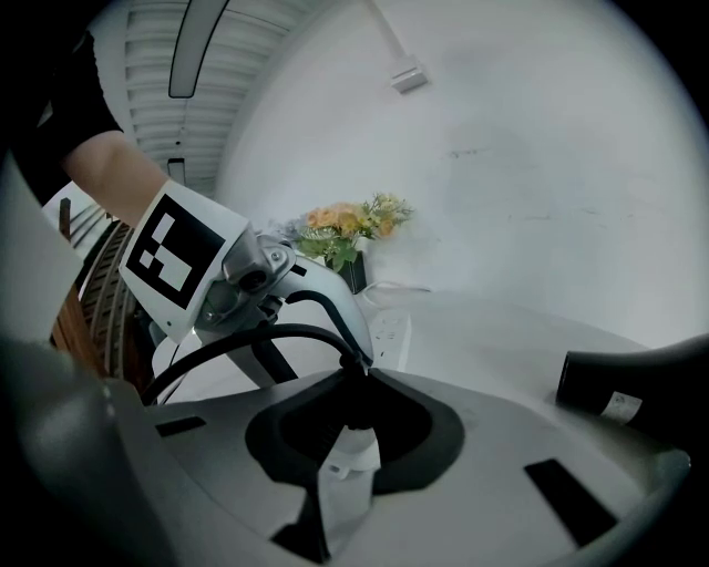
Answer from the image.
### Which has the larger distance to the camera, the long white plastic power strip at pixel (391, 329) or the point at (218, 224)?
The long white plastic power strip at pixel (391, 329) sits farther back.

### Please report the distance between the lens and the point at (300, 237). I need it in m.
0.430 m, roughly.

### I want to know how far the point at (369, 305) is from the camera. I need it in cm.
Roughly 42.5 cm from the viewpoint.

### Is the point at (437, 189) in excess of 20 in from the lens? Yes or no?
No.

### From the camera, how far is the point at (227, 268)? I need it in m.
That's 0.086 m.

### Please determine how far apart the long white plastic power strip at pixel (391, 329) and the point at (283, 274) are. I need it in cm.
Close to 15.8 cm.

